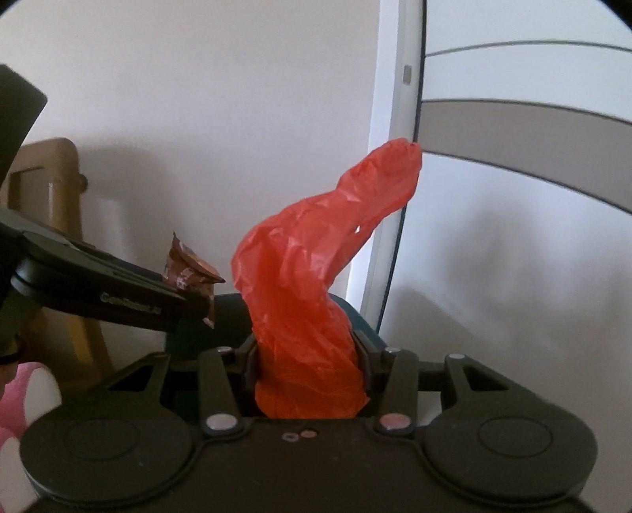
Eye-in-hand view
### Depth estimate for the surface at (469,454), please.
4.5 centimeters

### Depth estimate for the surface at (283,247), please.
10.4 centimeters

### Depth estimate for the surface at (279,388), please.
10.4 centimeters

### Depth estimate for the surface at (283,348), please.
10.1 centimeters

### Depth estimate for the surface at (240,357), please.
9.6 centimeters

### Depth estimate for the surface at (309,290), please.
10.3 centimeters

